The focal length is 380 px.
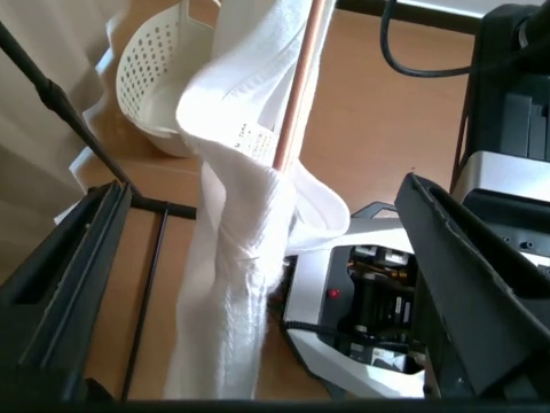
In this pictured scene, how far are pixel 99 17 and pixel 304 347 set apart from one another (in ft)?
4.04

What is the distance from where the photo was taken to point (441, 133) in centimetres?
151.7

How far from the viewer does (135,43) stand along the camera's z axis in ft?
3.58

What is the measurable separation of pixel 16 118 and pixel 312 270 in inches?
35.55

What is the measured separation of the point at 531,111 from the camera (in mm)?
511

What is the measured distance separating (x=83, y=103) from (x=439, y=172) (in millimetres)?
1337

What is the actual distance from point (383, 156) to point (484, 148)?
0.99 metres

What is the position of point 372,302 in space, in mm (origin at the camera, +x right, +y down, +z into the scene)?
(286, 281, 1126)

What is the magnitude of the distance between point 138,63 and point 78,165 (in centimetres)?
44.7

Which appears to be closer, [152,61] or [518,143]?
[518,143]

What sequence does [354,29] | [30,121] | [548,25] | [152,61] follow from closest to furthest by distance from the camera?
[548,25] < [30,121] < [152,61] < [354,29]

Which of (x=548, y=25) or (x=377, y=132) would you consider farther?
(x=377, y=132)

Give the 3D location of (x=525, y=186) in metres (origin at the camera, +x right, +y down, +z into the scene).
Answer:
(0.302, -0.024, 0.481)

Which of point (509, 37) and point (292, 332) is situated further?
point (292, 332)

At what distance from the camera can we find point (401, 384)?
1.05 meters

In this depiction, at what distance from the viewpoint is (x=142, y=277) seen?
1.26 metres

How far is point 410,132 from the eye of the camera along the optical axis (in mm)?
1504

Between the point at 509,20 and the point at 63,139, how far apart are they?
1193mm

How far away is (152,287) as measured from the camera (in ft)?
4.13

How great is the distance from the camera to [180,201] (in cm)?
133.6

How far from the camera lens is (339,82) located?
1.51m

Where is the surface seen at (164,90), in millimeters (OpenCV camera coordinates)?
(-408, -431, 1334)

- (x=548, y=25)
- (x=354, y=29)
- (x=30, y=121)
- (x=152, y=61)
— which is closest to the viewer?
(x=548, y=25)
